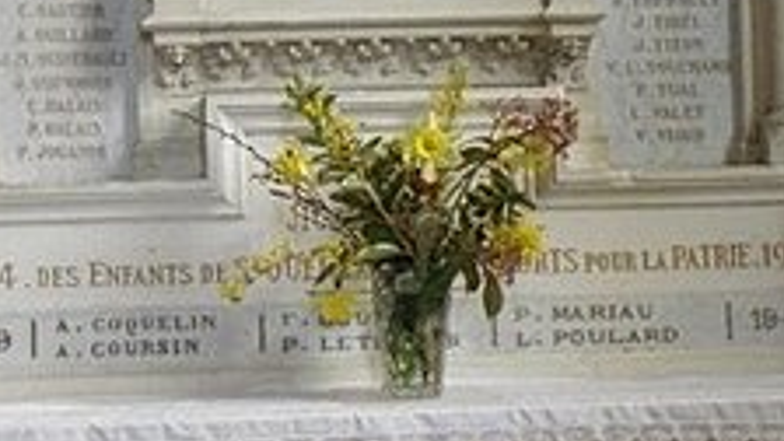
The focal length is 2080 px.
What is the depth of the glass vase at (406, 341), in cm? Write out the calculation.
Edges: (407, 270), (399, 396)
Physical size ≈ 21.2 cm
Size in pixels = √((407 - 399)² + (396 - 270)²) = 126 px
Distance from the camera = focal length × physical size / size in pixels = 2080 × 21.2 / 126 = 350.0 cm
